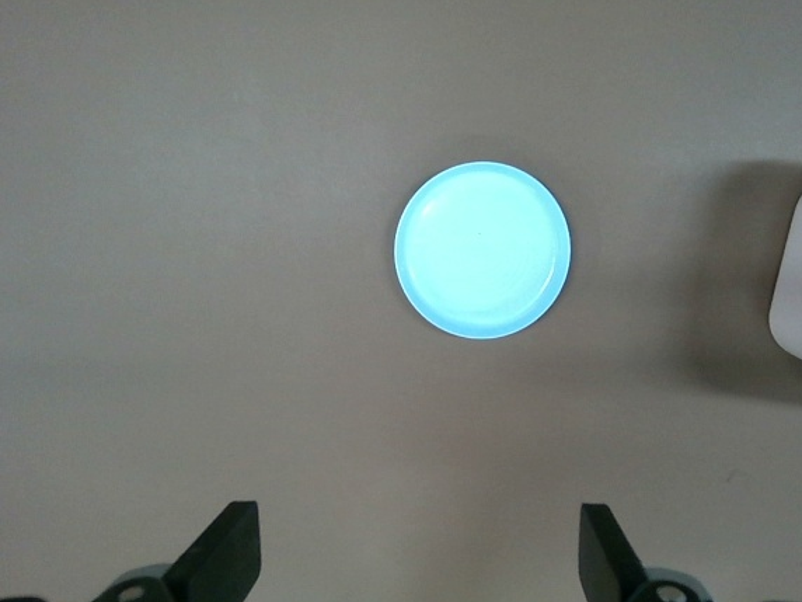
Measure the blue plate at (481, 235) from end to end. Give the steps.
Real size ≈ 18.7 cm
Edge pixels: (403, 290), (561, 210)
Apparent size = √((561 − 403)² + (290 − 210)²) = 177 px
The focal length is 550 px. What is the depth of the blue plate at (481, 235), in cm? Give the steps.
Depth = focal length × real size ÷ apparent size = 550 × 18.7 ÷ 177 = 58.1 cm
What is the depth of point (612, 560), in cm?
12.0
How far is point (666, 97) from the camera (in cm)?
55.6
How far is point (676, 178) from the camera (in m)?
0.572
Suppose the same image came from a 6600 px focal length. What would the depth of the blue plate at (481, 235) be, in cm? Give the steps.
Depth = focal length × real size ÷ apparent size = 6600 × 18.7 ÷ 177 = 697.3 cm
